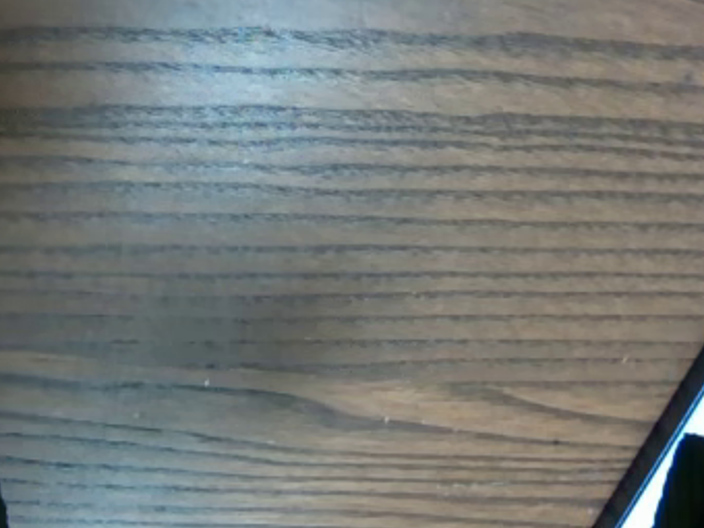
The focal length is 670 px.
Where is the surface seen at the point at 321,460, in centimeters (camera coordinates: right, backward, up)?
(-0.9, -19.3, -5.7)

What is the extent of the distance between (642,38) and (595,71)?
0.02 meters

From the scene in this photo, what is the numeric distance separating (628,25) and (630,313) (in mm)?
87

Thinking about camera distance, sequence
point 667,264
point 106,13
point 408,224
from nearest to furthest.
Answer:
point 106,13 → point 408,224 → point 667,264

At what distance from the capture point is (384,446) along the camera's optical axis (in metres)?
0.20

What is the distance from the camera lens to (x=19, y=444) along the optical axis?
16.1cm

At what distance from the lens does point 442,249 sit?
0.19 metres

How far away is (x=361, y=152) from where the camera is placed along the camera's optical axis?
6.85 inches

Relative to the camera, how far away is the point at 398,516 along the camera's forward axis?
20.8 cm

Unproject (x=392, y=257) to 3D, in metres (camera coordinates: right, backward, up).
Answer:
(0.011, -0.185, 0.002)

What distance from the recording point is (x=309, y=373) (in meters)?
0.18

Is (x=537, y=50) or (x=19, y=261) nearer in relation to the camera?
(x=19, y=261)

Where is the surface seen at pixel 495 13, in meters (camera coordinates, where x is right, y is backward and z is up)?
(0.037, -0.177, 0.065)

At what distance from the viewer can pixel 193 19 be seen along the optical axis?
0.15 m

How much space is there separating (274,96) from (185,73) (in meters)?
0.02

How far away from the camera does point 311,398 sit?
7.36 inches

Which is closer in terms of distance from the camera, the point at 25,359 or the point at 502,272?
the point at 25,359

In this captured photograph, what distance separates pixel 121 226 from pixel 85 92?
0.104 feet

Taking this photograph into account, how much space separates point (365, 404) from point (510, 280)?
56 millimetres

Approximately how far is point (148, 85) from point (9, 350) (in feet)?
0.23

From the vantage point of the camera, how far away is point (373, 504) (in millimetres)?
203

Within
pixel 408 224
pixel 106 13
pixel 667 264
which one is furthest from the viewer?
pixel 667 264

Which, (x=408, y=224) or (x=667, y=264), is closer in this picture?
(x=408, y=224)
